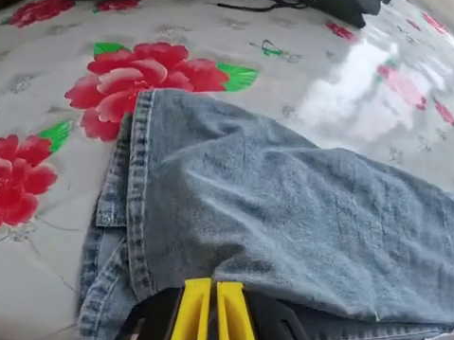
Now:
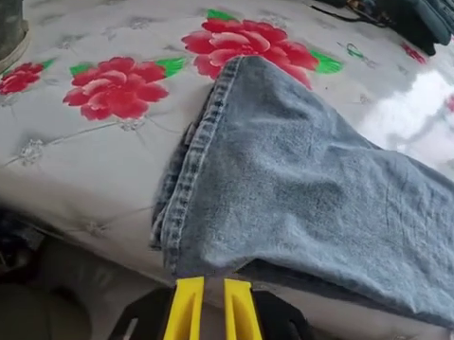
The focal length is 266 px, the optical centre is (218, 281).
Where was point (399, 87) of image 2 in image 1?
[328, 76]
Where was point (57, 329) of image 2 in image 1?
out of view
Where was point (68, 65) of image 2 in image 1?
out of view
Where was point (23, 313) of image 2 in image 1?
out of view
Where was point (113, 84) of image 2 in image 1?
out of view
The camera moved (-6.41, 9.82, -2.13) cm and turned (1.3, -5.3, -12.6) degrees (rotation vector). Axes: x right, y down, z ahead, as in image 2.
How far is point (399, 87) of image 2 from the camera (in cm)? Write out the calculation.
Match in image 1: (328, 76)
Lens distortion: too large to triangulate
Depth ~ 38.4 cm
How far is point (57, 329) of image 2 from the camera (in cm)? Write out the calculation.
Match in image 1: out of view, so can't triangulate
Depth ~ 72.7 cm
